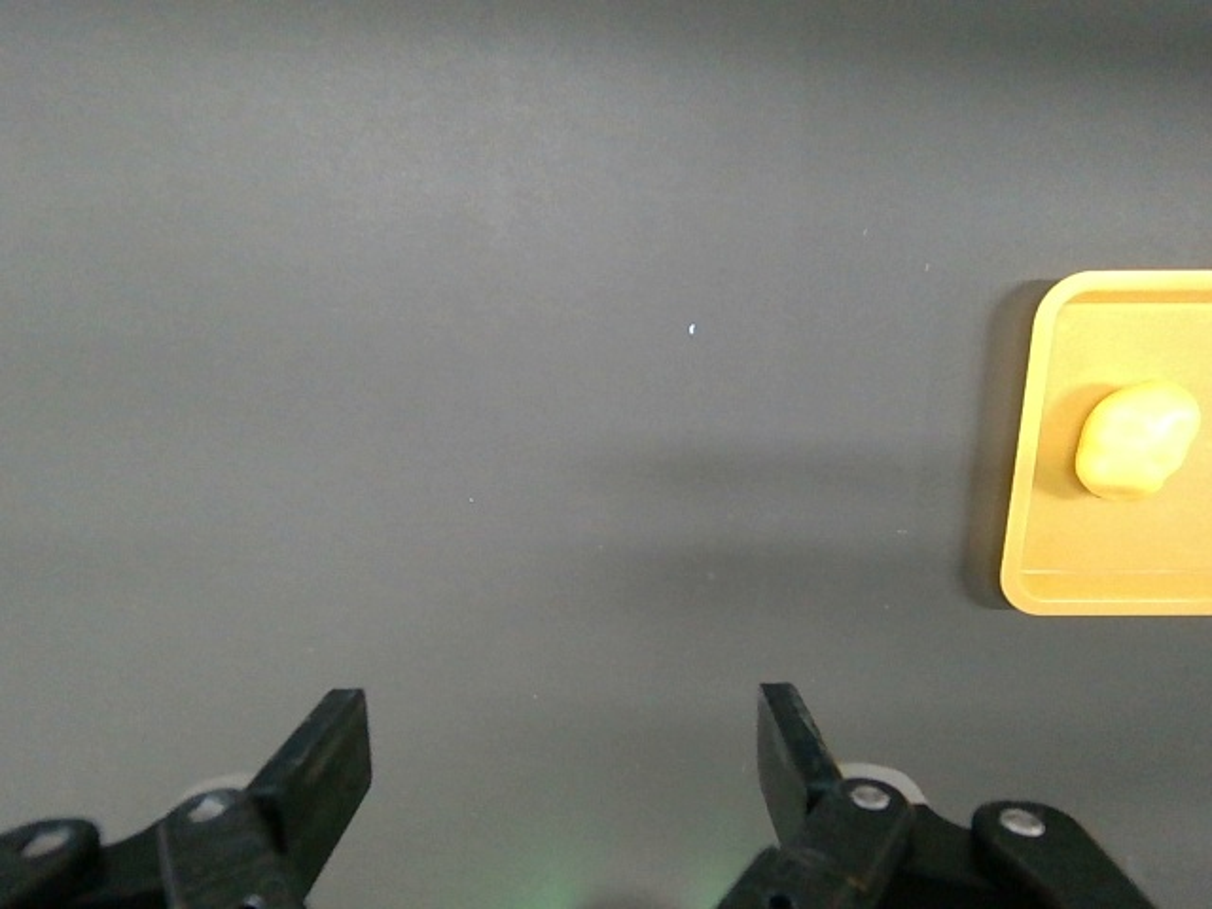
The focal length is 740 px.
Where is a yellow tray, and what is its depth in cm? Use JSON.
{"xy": [1084, 553], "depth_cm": 58.7}
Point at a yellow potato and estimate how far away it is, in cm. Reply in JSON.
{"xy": [1139, 434], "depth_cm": 51.8}
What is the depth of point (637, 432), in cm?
57.3
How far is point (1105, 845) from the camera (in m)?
0.66
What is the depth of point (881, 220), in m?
0.53
